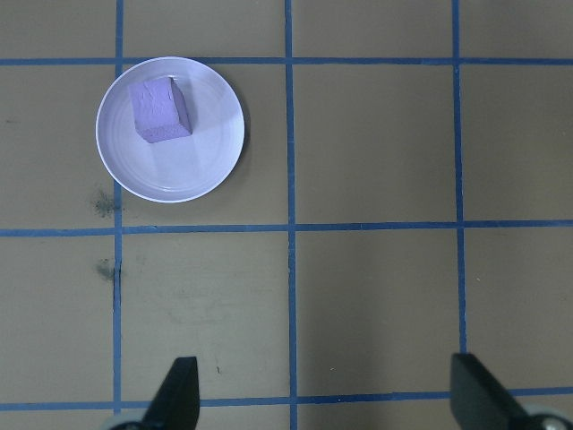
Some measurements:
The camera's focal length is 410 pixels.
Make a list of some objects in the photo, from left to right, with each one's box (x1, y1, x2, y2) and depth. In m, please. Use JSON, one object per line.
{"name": "white plate", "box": [96, 57, 244, 202], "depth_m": 0.577}
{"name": "purple cube", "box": [129, 77, 191, 143], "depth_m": 0.521}

